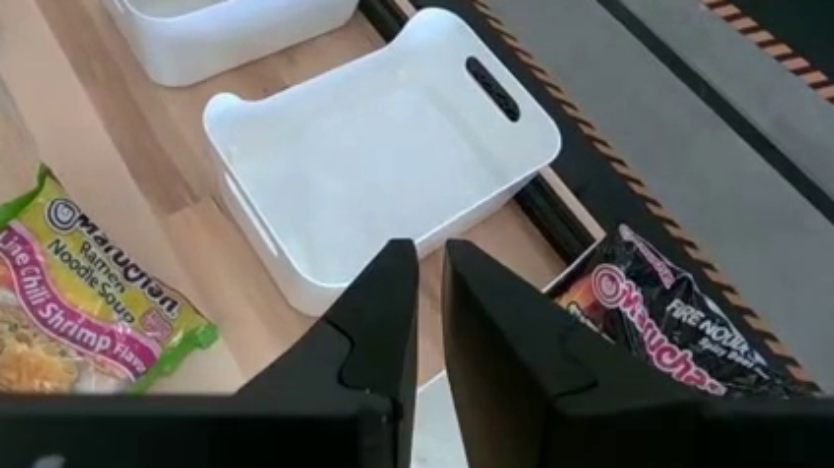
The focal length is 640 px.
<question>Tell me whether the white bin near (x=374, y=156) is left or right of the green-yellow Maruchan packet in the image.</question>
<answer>right</answer>
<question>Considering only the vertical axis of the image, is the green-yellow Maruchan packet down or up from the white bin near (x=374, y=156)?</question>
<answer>down</answer>
